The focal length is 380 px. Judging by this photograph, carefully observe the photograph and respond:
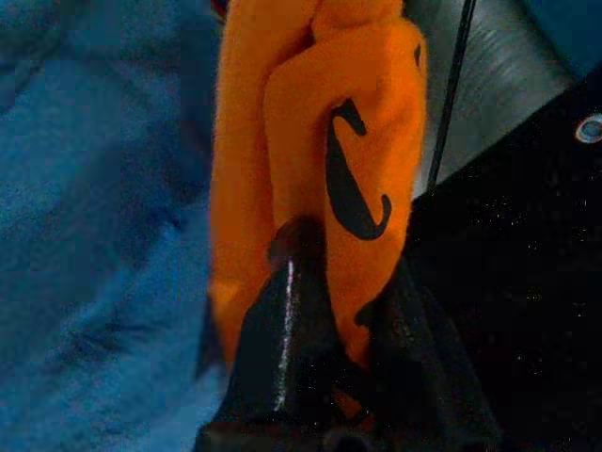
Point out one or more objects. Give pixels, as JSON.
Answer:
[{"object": "orange garment", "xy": [321, 141]}]

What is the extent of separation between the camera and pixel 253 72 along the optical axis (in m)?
0.084

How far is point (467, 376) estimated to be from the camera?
0.062 metres

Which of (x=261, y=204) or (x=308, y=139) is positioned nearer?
(x=308, y=139)

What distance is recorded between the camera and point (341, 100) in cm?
6.8

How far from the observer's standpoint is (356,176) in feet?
0.211

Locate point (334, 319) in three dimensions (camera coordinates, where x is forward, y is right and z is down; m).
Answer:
(0.067, 0.006, 0.017)

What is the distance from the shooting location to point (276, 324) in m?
0.061

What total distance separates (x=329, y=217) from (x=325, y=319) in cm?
1.8

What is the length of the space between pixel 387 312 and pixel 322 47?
0.049 m

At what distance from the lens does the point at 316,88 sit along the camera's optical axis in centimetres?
7.0

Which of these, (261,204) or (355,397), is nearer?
(355,397)

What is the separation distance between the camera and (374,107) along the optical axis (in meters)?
0.064

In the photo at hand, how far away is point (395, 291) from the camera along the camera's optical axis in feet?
0.213

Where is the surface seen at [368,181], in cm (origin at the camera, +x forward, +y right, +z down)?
(6.4, 1.1, -0.6)

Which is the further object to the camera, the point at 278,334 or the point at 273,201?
the point at 273,201
